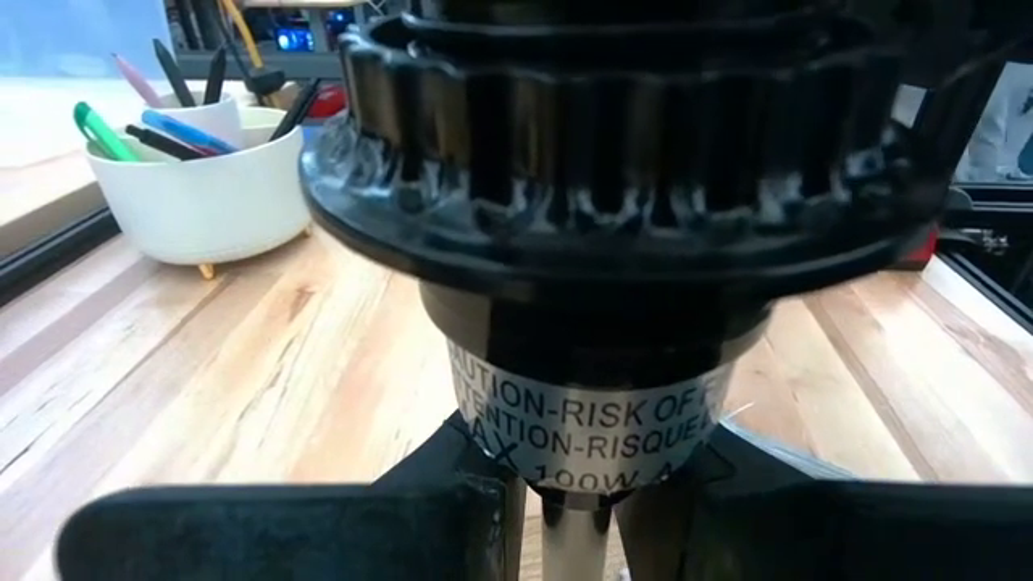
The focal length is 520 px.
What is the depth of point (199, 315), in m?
0.35
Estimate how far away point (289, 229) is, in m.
0.42
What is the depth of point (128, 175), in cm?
35.3
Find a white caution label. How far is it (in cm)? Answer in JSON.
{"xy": [589, 441], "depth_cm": 6.2}
